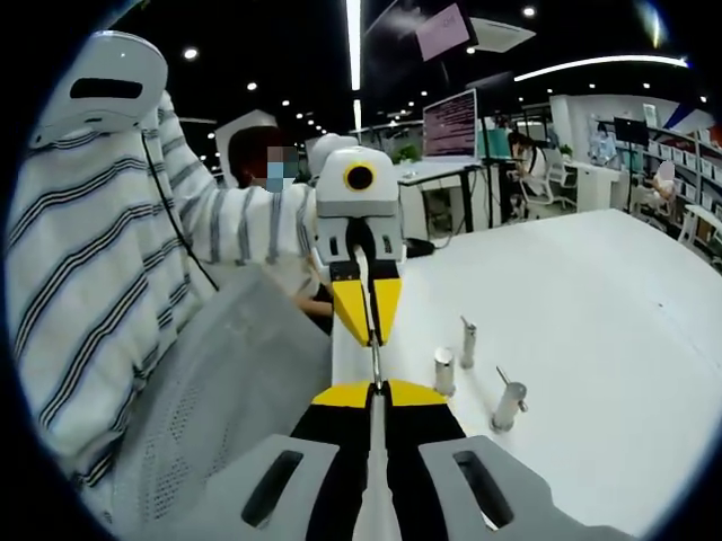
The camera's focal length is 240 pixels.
The estimated depth of the spot at (361, 112) from the camera is four hundred forty-seven centimetres.
The estimated depth of the spot at (503, 347) from the camera is twenty-seven centimetres.
The estimated depth of the spot at (346, 339) from the camera is thirty-five centimetres.
The estimated depth of the spot at (300, 239) from the camera is thirty-one centimetres.
